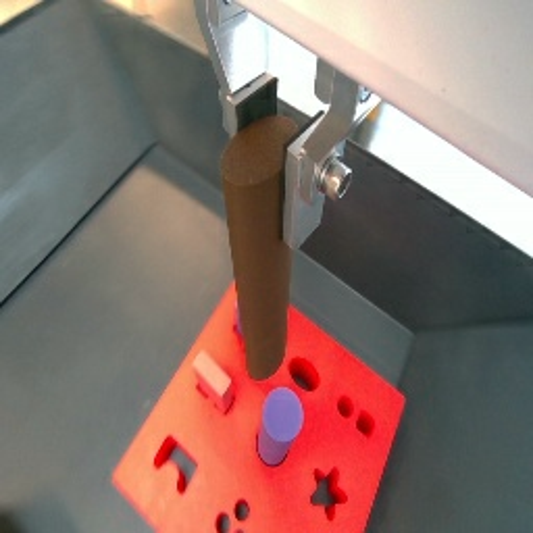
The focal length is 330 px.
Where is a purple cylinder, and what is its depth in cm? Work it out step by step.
Pixel: (282, 421)
Edges: (262, 424), (301, 430)
Apparent size = sqrt((301 - 262)^2 + (430 - 424)^2) = 39 px
True size ≈ 3.1 cm
Distance = focal length * true size / apparent size = 330 * 3.1 / 39 = 26.2 cm
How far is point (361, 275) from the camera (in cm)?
46.7
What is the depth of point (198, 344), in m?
0.384
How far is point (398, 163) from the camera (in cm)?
38.9
